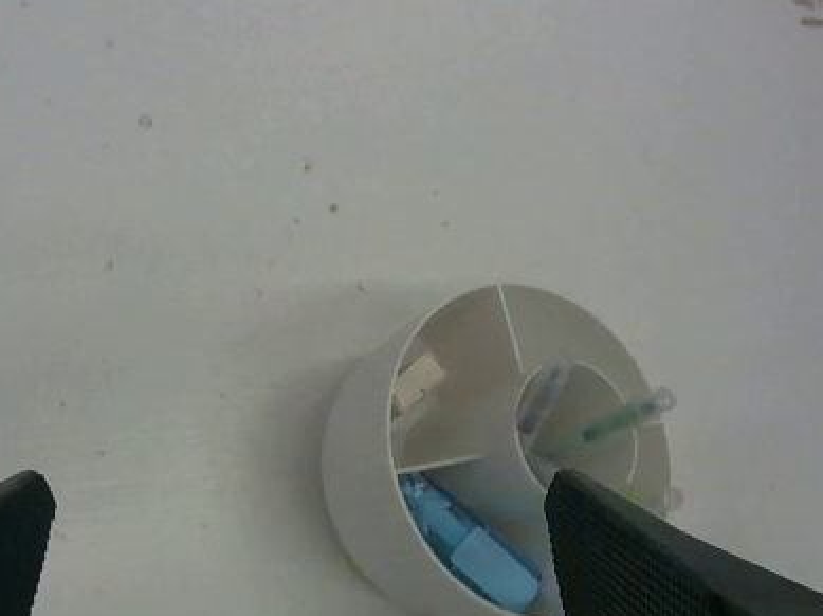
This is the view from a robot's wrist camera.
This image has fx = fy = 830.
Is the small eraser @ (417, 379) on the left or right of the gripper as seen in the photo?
right
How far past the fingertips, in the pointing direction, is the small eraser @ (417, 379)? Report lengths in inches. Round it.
6 inches
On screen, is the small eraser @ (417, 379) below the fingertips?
no
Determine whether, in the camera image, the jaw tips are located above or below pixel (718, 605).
above
